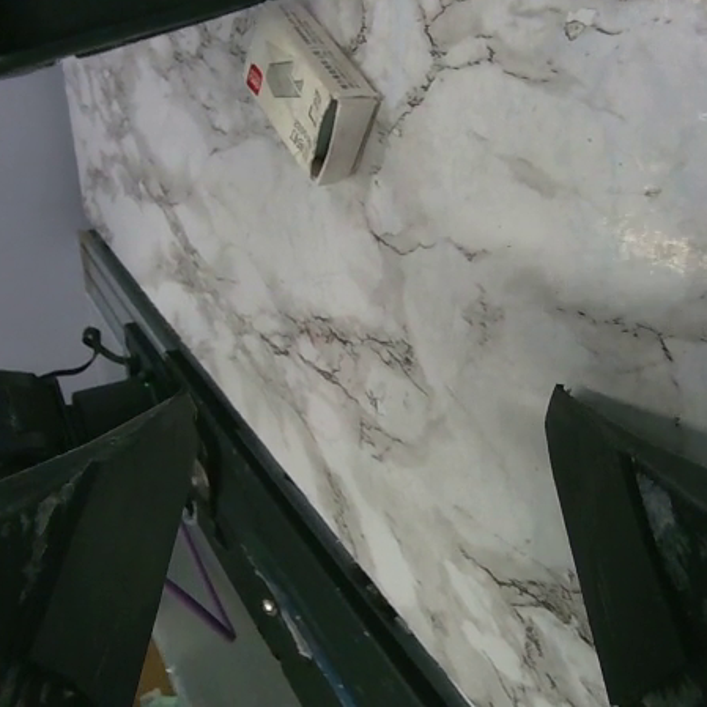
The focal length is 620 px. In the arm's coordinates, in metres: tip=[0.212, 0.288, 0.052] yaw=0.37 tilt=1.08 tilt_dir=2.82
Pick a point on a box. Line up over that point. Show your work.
Box: pixel (314, 93)
Spot straight below the gripper: (491, 379)
Gap right in the picture ~ -0.059 m
Gap up in the picture ~ 0.078 m
Picture right, in the arm's axes = (cos(yaw), sin(yaw)) = (cos(0.37), sin(0.37)) = (0.932, 0.362)
Picture up, in the arm's axes = (-sin(yaw), cos(yaw)) = (-0.362, 0.932)
Move = gap right * picture right + gap up * picture up = -0.059 * (0.932, 0.362) + 0.078 * (-0.362, 0.932) = (-0.083, 0.051) m
Target = tip + move = (0.212, 0.288) + (-0.083, 0.051) = (0.129, 0.339) m
Length of the move = sqrt((-0.083)**2 + 0.051**2) = 0.097 m
Lined up to begin with (within 0.02 m)? 0.097 >= 0.02, so no
